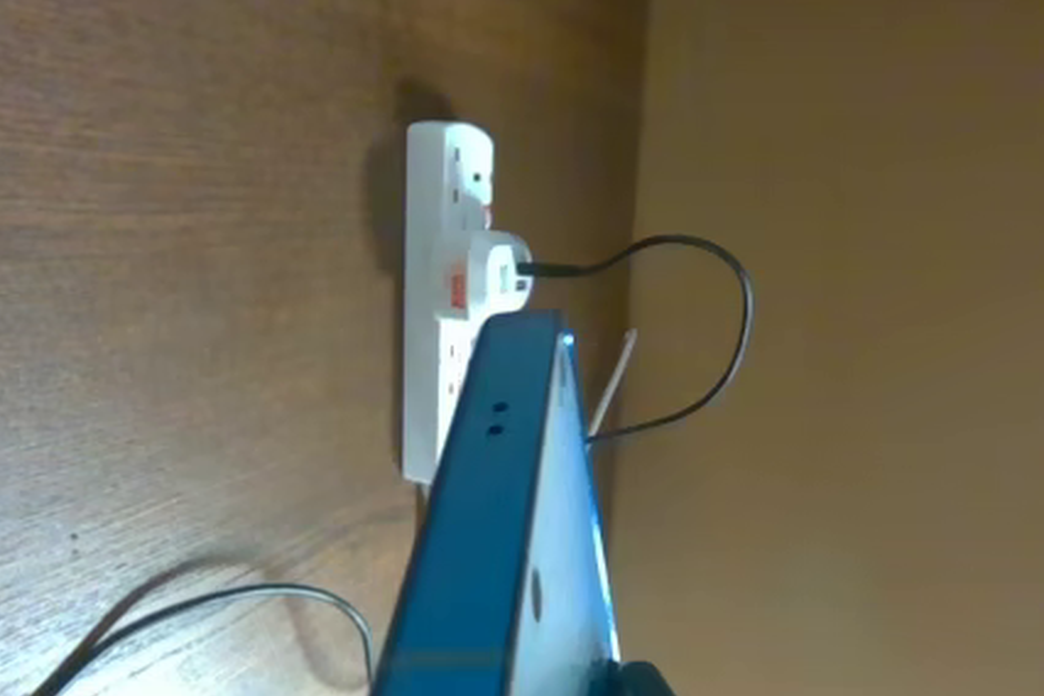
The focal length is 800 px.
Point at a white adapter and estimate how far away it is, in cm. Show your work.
Location: (466, 285)
Opposite edges: (404, 302), (524, 303)
Size in the image = √((524 - 404)² + (303 - 302)²) = 120 px
Actual size ≈ 6.7 cm
Distance = focal length × actual size / size in the image = 800 × 6.7 / 120 = 44.7 cm
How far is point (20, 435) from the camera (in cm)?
25.7
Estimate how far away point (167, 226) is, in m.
0.30
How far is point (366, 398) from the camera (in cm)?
43.0
